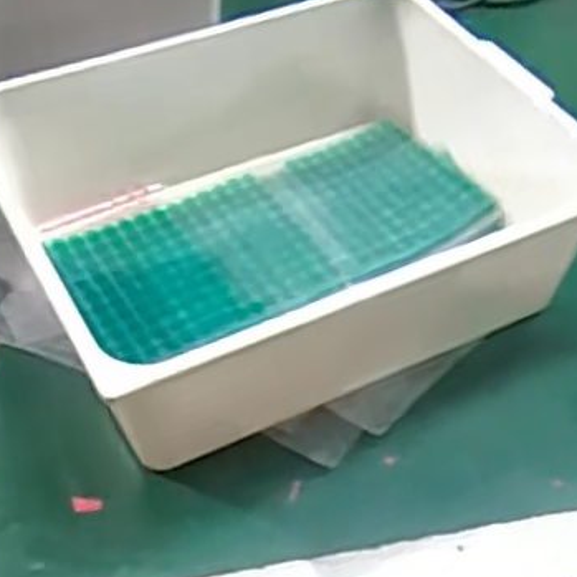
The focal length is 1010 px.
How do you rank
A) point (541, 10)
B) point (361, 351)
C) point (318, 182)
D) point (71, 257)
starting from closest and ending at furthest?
point (361, 351), point (71, 257), point (318, 182), point (541, 10)

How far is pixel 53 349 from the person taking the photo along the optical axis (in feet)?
2.209

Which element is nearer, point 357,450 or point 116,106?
point 357,450

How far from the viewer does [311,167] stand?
800mm

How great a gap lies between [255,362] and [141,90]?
0.938 ft

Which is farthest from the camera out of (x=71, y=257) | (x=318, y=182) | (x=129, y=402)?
(x=318, y=182)

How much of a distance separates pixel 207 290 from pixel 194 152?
15.5cm

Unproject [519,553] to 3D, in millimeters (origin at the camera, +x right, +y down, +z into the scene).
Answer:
(131, 150, 563)

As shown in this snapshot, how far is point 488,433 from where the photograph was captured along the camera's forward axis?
0.625 metres

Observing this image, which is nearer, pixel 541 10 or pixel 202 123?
pixel 202 123

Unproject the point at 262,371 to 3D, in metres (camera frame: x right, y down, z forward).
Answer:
(-0.015, 0.045, 0.549)

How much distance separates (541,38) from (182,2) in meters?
0.350

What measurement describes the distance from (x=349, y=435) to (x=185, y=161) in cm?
28.4

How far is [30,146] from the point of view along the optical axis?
715mm

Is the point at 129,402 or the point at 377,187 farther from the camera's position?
the point at 377,187

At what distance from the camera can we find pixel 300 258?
709 millimetres

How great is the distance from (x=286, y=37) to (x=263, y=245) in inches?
6.35

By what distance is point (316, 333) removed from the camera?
54.7 cm

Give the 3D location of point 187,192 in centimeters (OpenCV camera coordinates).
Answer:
(-7.7, -7.3, 76.8)

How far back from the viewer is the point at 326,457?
609 mm

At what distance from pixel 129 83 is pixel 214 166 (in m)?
0.111

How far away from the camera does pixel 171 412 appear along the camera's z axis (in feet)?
1.742

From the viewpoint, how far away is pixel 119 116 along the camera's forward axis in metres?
0.733
